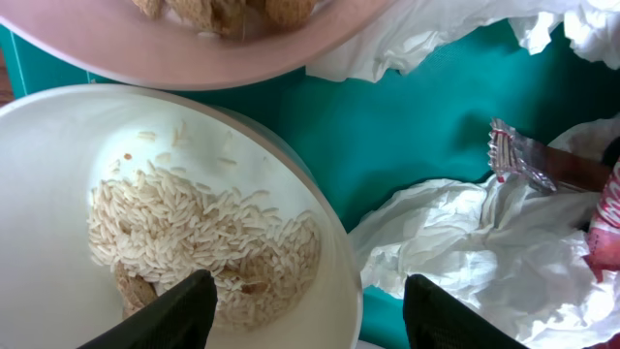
In its own frame, the gripper should go toward the teal plastic tray at column 390, row 134 by 1.2 inches to the right and 1.4 inches up.
To be level with the teal plastic tray at column 390, row 134, the gripper must still advance 1.5 inches.
